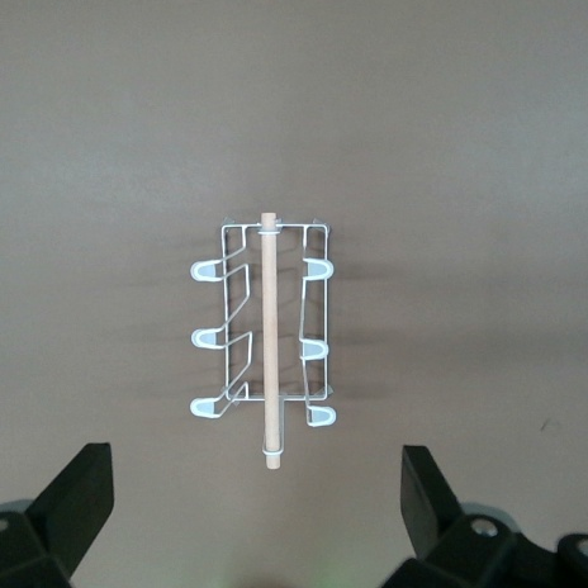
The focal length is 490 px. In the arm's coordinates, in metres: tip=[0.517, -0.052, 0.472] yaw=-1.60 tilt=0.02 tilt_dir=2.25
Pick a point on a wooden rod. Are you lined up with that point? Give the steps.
Wooden rod: pixel (268, 217)
Going straight down, the gripper lands at: (286, 300)
Offset right in the picture ≈ -0.011 m
Offset up in the picture ≈ 0.098 m
Picture right, in the arm's axes = (cos(yaw), sin(yaw)) = (cos(-1.60), sin(-1.60)) = (-0.029, -1.000)
Picture up, in the arm's axes = (-sin(yaw), cos(yaw)) = (1.000, -0.029)
Move = offset right * picture right + offset up * picture up = -0.011 * (-0.029, -1.000) + 0.098 * (1.000, -0.029) = (0.098, 0.008) m
Target = tip + move = (0.517, -0.052) + (0.098, 0.008) = (0.615, -0.044) m
Distance to move = sqrt(0.098^2 + 0.008^2) = 0.098 m
Lined up (within 0.02 m)? 0.098 >= 0.02, so no
